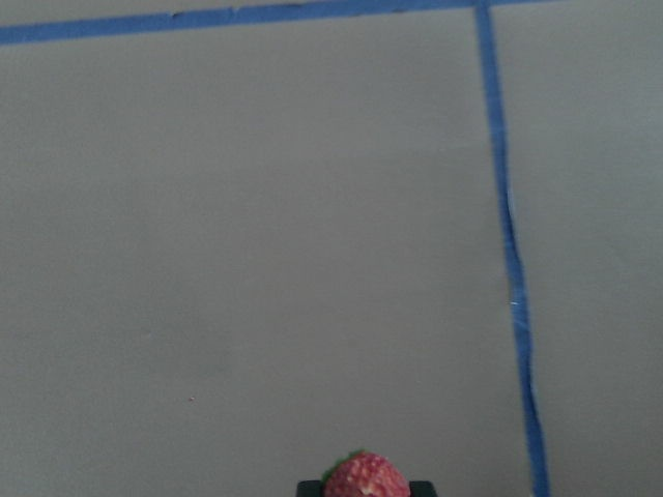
camera depth of pixel (x=392, y=471): 17.3 cm
pixel (x=604, y=97) to pixel (x=652, y=427) dist: 18.5 cm
pixel (x=378, y=377) distance from lens: 25.5 cm
depth to pixel (x=171, y=27): 25.3 cm
camera-to-pixel (x=604, y=97) distance: 27.0 cm
sensor-to-pixel (x=106, y=290) distance: 24.6 cm
depth reading for pixel (x=652, y=427): 26.5 cm
